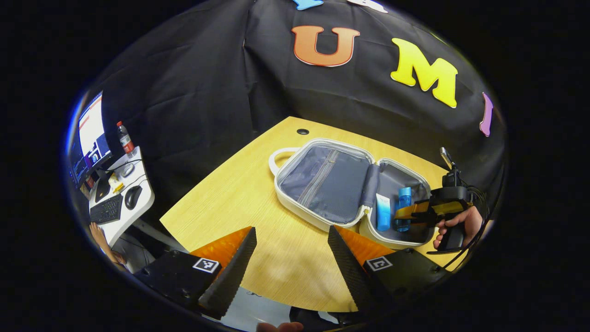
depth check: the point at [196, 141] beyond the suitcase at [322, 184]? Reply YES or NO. YES
